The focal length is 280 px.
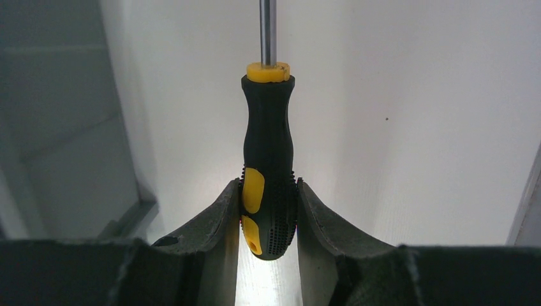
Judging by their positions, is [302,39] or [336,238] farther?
[302,39]

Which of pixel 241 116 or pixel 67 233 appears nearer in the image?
pixel 67 233

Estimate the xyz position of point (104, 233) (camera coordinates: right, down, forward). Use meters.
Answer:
(-0.164, 0.078, 0.265)

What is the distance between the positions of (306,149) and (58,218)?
24.0 centimetres

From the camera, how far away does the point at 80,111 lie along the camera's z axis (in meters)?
0.233

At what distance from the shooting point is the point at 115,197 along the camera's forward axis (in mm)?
288

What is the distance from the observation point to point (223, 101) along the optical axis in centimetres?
30.3

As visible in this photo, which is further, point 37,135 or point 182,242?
point 37,135

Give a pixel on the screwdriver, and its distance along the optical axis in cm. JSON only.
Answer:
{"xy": [268, 160], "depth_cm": 11.6}

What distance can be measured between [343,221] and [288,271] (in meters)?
0.345

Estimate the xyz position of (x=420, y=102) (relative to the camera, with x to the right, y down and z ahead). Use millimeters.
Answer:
(161, -56, 300)

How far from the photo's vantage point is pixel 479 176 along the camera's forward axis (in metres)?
0.335

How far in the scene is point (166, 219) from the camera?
0.368 m

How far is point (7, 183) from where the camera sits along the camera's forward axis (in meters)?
0.164

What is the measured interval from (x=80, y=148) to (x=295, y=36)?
0.730 ft

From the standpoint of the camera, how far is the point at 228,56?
11.18 inches

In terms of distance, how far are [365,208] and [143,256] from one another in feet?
1.159

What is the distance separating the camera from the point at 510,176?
0.335 m
